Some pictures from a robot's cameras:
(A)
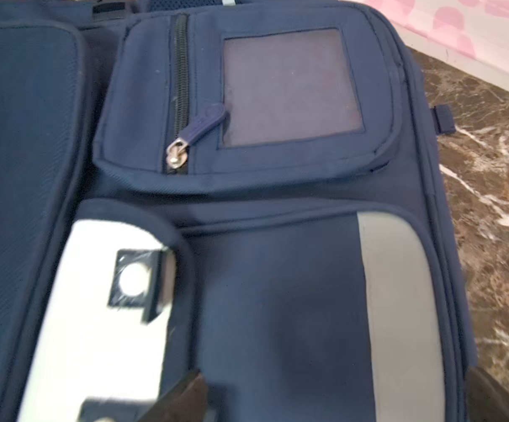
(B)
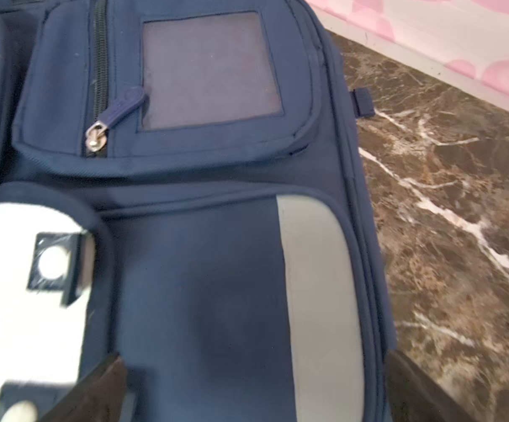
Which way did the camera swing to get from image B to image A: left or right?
left
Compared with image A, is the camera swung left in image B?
no
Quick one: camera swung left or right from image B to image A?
left
